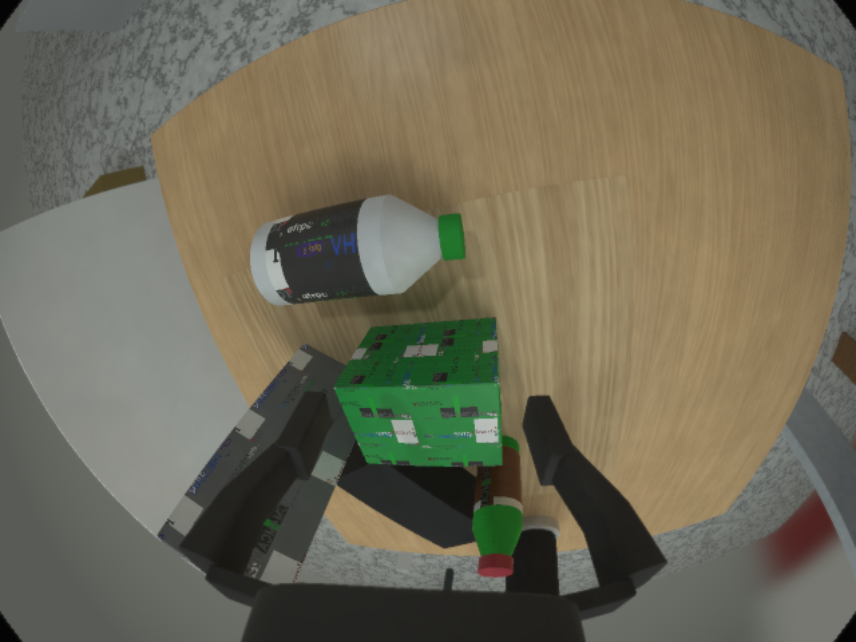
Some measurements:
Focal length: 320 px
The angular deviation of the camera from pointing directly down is 29°.
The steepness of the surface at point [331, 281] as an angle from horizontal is 20°.
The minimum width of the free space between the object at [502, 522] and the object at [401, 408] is 5.9 cm.
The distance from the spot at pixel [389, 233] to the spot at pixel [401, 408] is 11.2 cm.
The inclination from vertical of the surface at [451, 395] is 90°.
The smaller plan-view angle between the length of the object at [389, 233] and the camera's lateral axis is 9°.
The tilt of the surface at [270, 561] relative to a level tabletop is 90°.
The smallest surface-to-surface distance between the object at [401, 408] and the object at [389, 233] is 4.4 cm.
